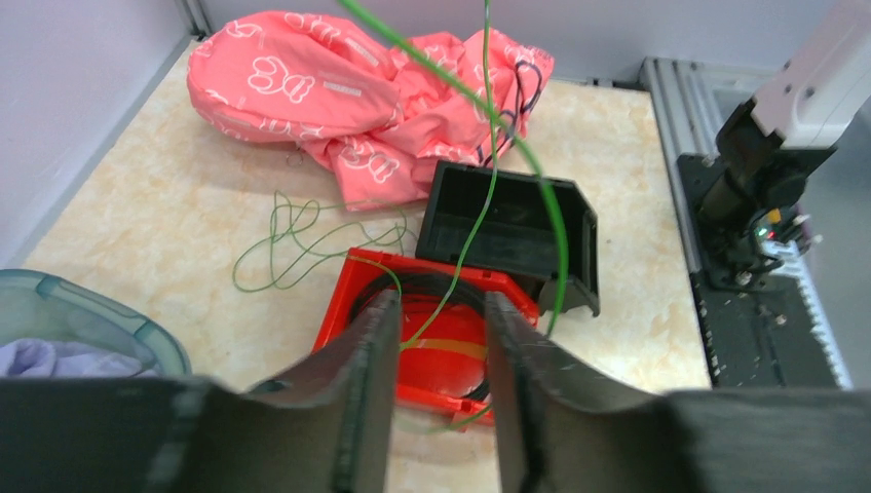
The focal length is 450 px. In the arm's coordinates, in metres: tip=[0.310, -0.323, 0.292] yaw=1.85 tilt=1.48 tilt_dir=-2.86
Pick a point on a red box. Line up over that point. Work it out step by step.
Red box: pixel (443, 365)
Going straight down, the gripper lands at: (452, 454)
Gap right in the image ≈ -0.008 m
Gap up in the image ≈ 0.075 m
Image right, in the arm's axes = (cos(yaw), sin(yaw)) = (cos(1.85), sin(1.85)) = (-0.276, 0.961)
Image up, in the arm's axes = (-sin(yaw), cos(yaw)) = (-0.961, -0.276)
Move = gap right × image right + gap up × image up = -0.008 × (-0.276, 0.961) + 0.075 × (-0.961, -0.276) = (-0.070, -0.028) m
Target = tip + move = (0.310, -0.323) + (-0.070, -0.028) = (0.240, -0.351) m
Length of the move = √((-0.070)² + (-0.028)²) = 0.075 m
Already lined up (within 0.02 m)? 0.075 ≥ 0.02, so no
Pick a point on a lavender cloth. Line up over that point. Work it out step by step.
Lavender cloth: pixel (31, 356)
Going straight down, the gripper lands at: (452, 454)
Gap right in the image ≈ -0.336 m
Gap up in the image ≈ 0.057 m
Image right, in the arm's axes = (cos(yaw), sin(yaw)) = (cos(1.85), sin(1.85)) = (-0.276, 0.961)
Image up, in the arm's axes = (-sin(yaw), cos(yaw)) = (-0.961, -0.276)
Move = gap right × image right + gap up × image up = -0.336 × (-0.276, 0.961) + 0.057 × (-0.961, -0.276) = (0.038, -0.339) m
Target = tip + move = (0.310, -0.323) + (0.038, -0.339) = (0.348, -0.662) m
Length of the move = √(0.038² + (-0.339)²) = 0.341 m
Already lined up (within 0.02 m)? 0.341 ≥ 0.02, so no
